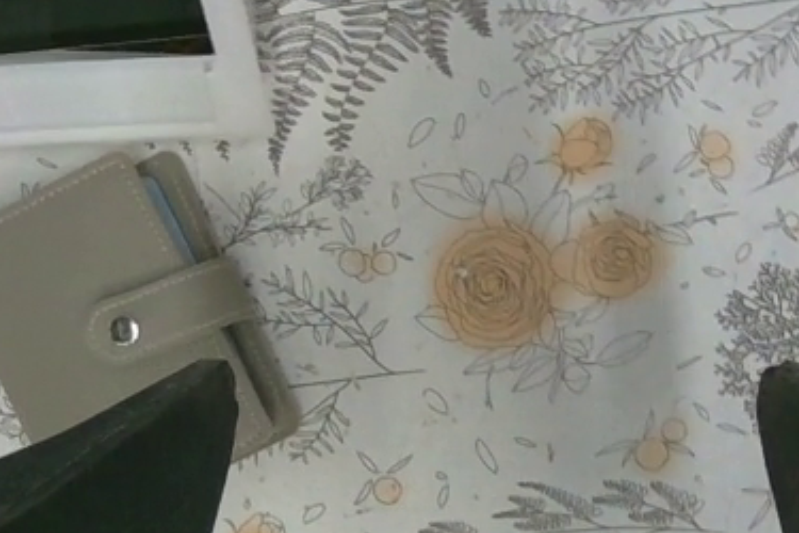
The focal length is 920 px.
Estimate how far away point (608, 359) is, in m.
0.31
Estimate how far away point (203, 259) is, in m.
0.30
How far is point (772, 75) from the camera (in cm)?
31.8
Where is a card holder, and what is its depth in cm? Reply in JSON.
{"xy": [99, 310], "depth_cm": 28.9}
